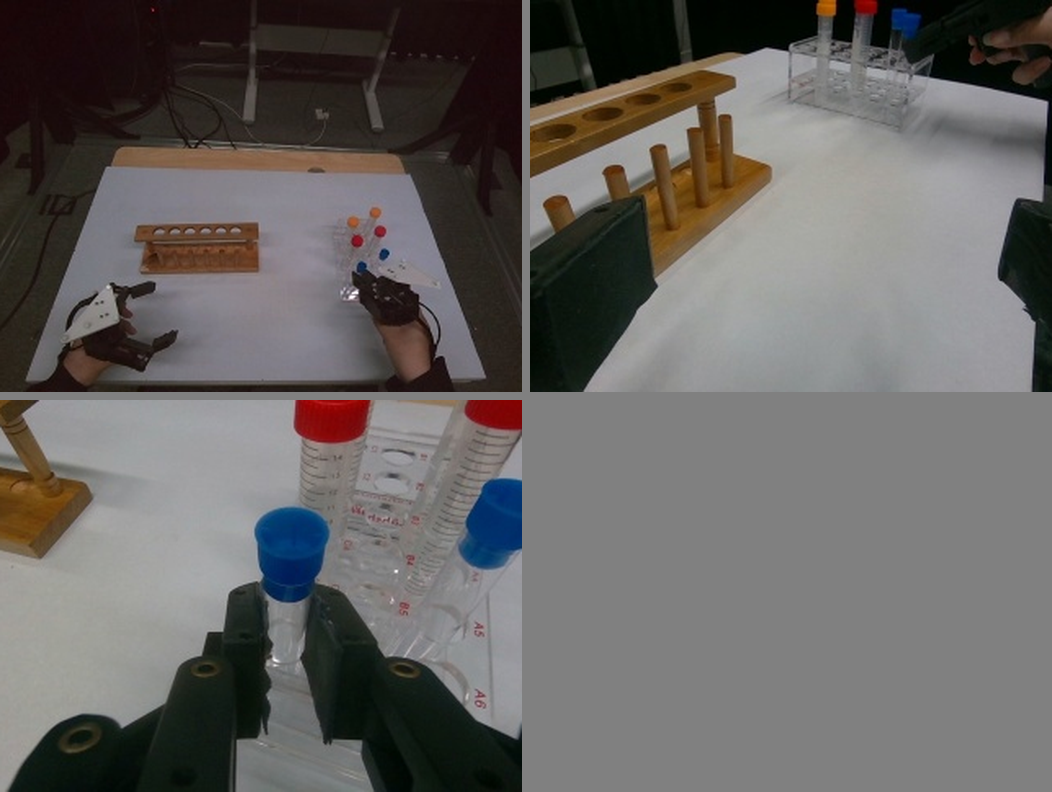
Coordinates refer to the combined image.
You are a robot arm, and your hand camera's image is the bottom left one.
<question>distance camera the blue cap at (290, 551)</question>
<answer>0.071 m</answer>
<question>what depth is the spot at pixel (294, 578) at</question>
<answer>0.075 m</answer>
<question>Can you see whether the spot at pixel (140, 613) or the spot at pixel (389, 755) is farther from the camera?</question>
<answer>the spot at pixel (140, 613)</answer>
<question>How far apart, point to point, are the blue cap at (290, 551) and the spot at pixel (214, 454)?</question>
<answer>0.264 m</answer>
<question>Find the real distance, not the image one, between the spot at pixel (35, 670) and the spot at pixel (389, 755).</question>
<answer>0.187 m</answer>
